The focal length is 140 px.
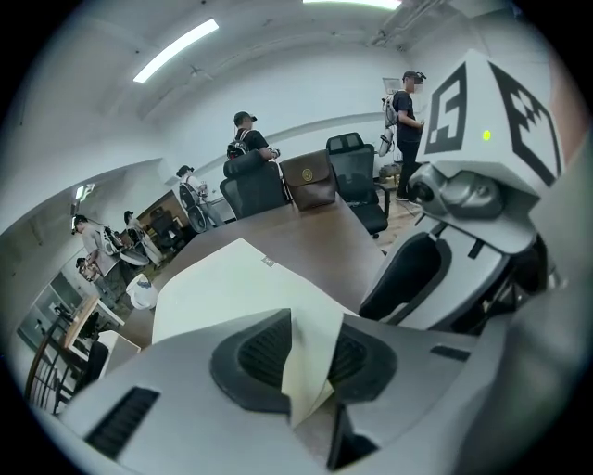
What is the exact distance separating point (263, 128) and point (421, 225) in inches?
117.63

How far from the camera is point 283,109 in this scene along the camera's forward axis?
78.21 inches

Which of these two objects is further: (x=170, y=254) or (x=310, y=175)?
(x=170, y=254)

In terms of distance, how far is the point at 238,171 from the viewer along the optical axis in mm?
1026

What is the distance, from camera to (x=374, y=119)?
2058 millimetres

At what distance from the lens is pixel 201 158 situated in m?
2.32

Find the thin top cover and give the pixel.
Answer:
(232,279)

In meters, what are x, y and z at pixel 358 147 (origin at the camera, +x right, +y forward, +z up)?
(0.530, 1.060, 0.809)

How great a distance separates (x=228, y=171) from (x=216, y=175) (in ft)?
7.00

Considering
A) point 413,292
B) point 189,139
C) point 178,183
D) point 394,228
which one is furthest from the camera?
point 178,183

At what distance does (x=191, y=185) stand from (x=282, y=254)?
7.526 ft

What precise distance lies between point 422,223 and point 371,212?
0.94 meters

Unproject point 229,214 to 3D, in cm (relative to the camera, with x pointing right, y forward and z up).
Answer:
(-157.3, 295.5, 54.3)

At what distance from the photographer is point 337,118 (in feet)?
6.85

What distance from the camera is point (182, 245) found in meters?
2.62

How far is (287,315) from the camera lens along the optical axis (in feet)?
0.31

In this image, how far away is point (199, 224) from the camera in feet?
6.49

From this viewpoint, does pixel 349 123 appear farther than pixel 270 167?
Yes
